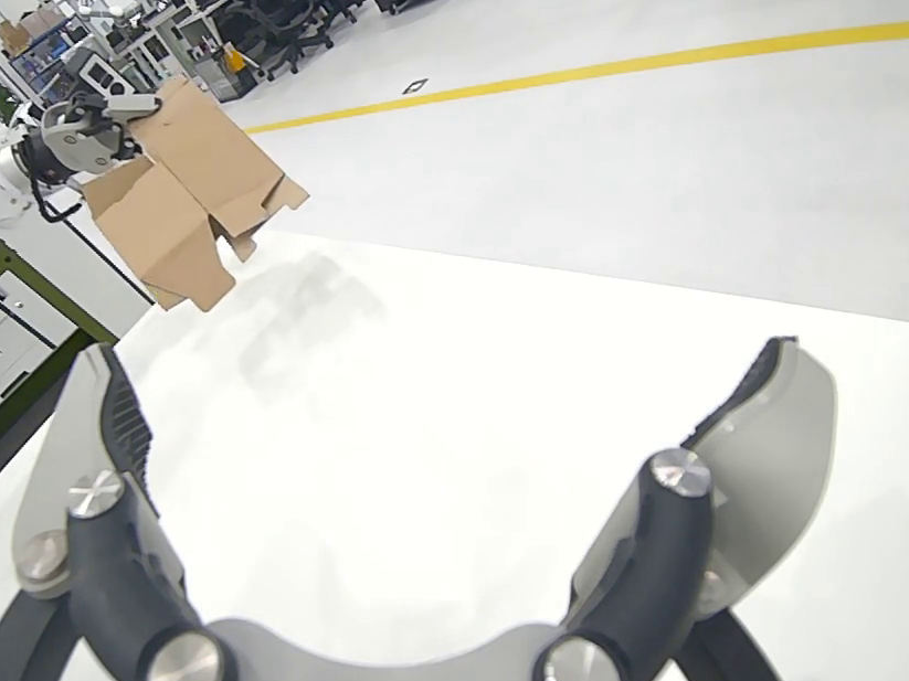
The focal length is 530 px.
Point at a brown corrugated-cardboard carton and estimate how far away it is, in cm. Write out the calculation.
Pixel: (204, 179)
Edges: (124, 260), (248, 137)
Span in the image = √((248 − 124)² + (260 − 137)²) = 175 px
Real span ≈ 15.7 cm
Distance from the camera = focal length × real span / span in the image = 530 × 15.7 / 175 = 47.5 cm
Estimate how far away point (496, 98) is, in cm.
216.0
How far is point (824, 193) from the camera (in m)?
1.117
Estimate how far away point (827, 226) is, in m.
1.059
